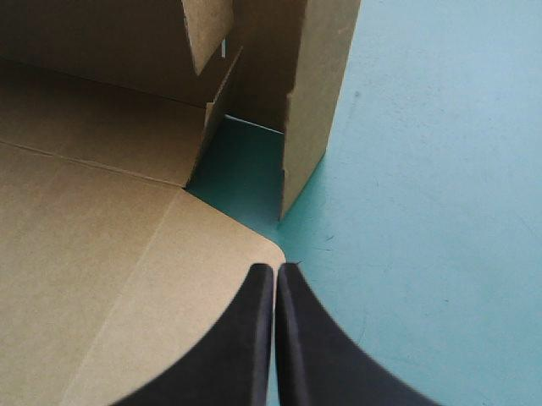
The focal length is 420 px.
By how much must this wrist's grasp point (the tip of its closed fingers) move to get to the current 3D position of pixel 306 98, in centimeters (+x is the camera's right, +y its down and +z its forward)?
(2.1, -8.4, 13.4)

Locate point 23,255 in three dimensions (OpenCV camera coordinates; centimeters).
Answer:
(-16.8, 5.0, 28.8)

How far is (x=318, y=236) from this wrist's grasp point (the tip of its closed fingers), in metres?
0.197

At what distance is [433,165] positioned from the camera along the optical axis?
14.73 inches

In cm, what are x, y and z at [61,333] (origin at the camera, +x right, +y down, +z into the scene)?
(-12.6, 9.1, 25.6)

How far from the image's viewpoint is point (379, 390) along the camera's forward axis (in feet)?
0.207

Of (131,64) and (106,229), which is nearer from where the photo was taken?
(106,229)

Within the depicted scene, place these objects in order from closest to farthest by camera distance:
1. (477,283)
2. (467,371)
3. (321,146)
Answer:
(467,371)
(477,283)
(321,146)

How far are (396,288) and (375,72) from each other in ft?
0.861

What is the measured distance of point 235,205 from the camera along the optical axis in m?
0.330

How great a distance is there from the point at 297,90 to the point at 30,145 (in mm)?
250

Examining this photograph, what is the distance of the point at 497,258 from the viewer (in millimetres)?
315

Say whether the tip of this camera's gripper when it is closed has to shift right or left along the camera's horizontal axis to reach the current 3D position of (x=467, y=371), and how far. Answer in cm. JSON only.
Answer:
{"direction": "right", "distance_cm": 12.0}

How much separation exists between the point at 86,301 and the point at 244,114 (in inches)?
8.18

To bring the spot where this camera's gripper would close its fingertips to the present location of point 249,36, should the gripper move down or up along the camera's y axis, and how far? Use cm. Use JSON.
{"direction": "up", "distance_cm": 14.5}

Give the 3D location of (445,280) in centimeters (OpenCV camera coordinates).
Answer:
(12.5, 6.9, 30.0)

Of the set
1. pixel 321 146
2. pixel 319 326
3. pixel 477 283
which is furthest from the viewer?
pixel 321 146

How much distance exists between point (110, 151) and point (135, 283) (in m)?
0.130

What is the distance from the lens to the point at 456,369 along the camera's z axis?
0.854 ft

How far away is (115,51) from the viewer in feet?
1.225

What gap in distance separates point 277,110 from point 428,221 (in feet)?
0.520

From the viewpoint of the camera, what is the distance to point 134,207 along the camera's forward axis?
1.053ft

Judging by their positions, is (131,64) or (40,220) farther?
(131,64)

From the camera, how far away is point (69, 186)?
330mm

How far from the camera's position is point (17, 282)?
27.5 cm

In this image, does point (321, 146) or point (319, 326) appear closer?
point (319, 326)

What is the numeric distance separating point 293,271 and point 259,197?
0.742 ft
